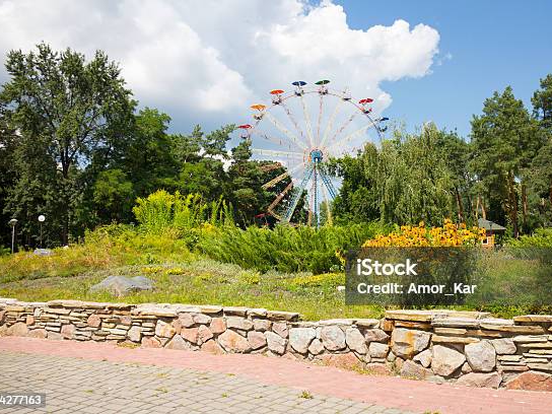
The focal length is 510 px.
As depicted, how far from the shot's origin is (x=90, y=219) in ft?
102

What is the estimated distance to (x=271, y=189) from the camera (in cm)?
5456

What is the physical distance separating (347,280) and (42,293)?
19.0ft

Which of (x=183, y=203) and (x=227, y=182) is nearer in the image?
(x=183, y=203)

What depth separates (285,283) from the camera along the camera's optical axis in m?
9.61

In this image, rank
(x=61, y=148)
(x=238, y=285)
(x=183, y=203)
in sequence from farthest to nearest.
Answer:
(x=61, y=148), (x=183, y=203), (x=238, y=285)

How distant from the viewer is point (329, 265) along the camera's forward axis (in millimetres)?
10747

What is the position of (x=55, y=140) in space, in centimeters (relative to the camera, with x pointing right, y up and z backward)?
(-1301, 392, -3020)

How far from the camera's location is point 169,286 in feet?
32.0

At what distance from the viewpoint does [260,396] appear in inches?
185

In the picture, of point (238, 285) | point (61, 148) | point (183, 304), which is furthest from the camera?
point (61, 148)

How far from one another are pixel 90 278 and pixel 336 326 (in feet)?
25.0

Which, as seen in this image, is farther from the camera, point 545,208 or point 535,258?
point 545,208

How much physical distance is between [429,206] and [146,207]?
41.2 ft

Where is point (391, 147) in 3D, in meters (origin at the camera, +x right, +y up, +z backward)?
(5.67, 2.92, -24.78)

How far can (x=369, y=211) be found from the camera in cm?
2800

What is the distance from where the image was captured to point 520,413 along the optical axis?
4.10 meters

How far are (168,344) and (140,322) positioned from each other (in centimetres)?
57

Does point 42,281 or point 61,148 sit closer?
point 42,281

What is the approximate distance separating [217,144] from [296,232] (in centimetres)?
3152

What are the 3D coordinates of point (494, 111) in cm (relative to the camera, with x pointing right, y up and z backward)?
(1689, 741, -3866)

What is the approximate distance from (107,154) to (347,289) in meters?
27.9

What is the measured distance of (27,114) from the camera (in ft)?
95.3
